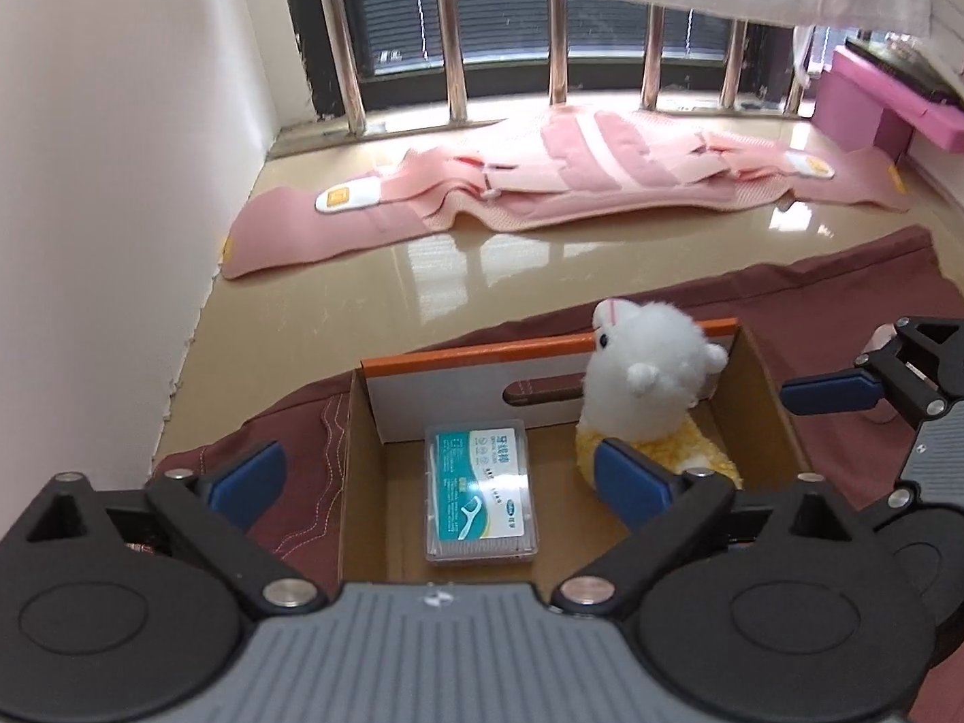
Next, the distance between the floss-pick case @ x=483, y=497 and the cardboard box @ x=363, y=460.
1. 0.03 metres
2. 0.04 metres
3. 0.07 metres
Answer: 3
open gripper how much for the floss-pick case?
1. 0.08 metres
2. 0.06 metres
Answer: 2
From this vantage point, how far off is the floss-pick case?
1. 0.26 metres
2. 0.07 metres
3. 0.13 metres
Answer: 1
